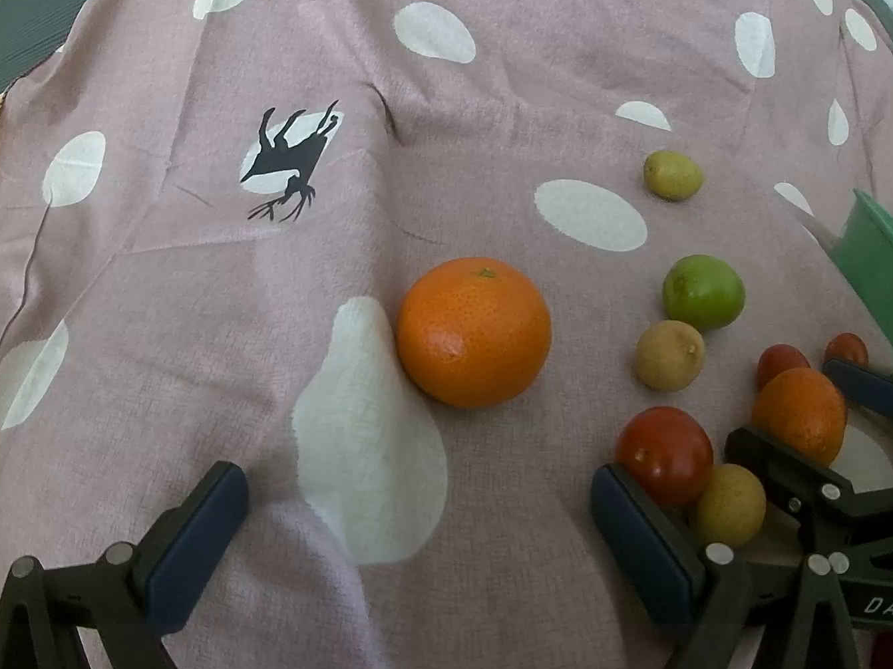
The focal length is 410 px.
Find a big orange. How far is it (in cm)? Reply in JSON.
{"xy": [475, 322], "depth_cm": 10.4}
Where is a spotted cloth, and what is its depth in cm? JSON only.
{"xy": [420, 598], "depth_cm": 7.2}
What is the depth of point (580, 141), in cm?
23.7
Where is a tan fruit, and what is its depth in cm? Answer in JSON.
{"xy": [671, 352], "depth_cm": 12.0}
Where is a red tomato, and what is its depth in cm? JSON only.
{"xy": [663, 449], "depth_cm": 9.3}
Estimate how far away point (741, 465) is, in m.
0.10
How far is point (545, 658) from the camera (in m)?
0.07
